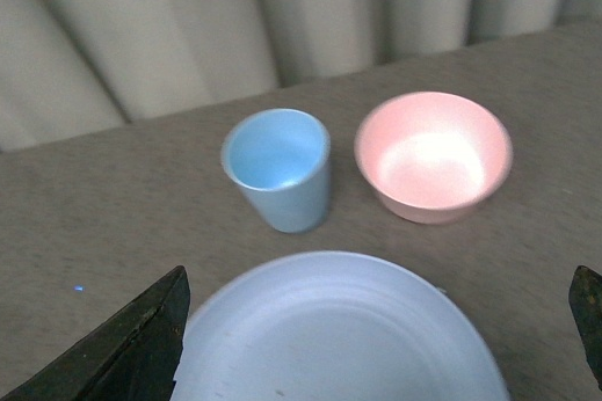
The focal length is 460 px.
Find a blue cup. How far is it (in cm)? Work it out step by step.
Location: (277, 148)
Endpoints: (276, 109), (276, 228)
Apparent span = 228 − 109 = 119 px
Actual span ≈ 9.4 cm
Depth = focal length × actual span ÷ apparent span = 460 × 9.4 ÷ 119 = 36.3 cm
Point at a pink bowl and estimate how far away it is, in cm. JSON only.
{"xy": [432, 151], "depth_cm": 41.1}
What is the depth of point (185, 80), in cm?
46.4
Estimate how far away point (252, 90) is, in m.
0.49
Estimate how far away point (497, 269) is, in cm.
34.6
